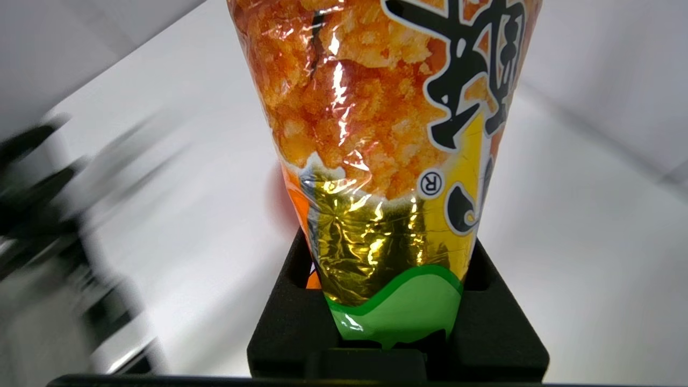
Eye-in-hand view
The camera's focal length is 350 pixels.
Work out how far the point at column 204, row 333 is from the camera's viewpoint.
Approx. 0.433 meters.
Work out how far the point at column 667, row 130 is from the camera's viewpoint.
Approx. 0.385 meters.
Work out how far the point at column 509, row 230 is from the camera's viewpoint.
Approx. 0.429 meters.
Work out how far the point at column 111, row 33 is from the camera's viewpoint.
Approx. 0.697 meters.
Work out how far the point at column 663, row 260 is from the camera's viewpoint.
Approx. 0.383 meters.
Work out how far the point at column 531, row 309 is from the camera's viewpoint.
Approx. 0.384 meters.
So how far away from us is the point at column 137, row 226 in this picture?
Approx. 0.528 meters.
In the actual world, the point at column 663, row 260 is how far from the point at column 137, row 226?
Approx. 0.687 meters.
